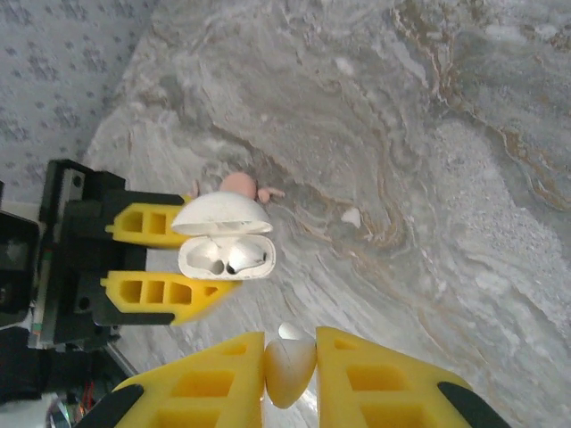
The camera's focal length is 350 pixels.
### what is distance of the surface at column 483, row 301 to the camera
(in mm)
approximately 279 mm

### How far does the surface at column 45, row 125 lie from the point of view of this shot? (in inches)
approximately 24.3 in

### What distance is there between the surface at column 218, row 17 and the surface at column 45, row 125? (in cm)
approximately 36.5 cm

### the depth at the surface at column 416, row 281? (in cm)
approximately 30.7 cm

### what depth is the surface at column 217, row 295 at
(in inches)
approximately 6.8 in

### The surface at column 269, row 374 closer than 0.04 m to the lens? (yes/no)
no

